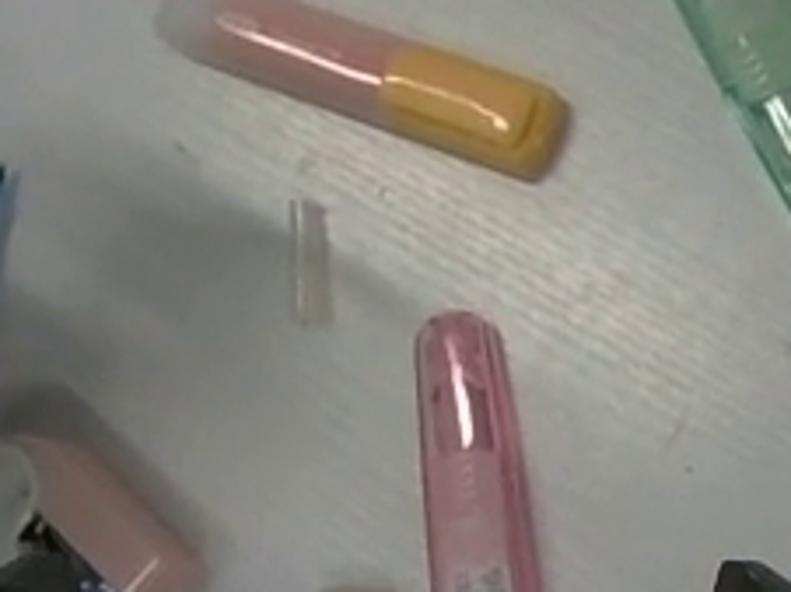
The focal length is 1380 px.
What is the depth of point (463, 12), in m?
0.37
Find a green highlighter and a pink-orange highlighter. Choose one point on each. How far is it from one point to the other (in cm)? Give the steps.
Green highlighter: pixel (740, 5), depth ≈ 33.7 cm
Pink-orange highlighter: pixel (484, 558), depth ≈ 34.7 cm
Gap in the image plane ≈ 15.0 cm
Depth gap = 34.7 - 33.7 = 1.0 cm
Distance = sqrt(gap in the image plane^2 + depth gap^2) = sqrt(15.0^2 + 1.0^2) = 15.0 cm
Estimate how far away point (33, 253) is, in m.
0.40
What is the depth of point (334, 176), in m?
0.38
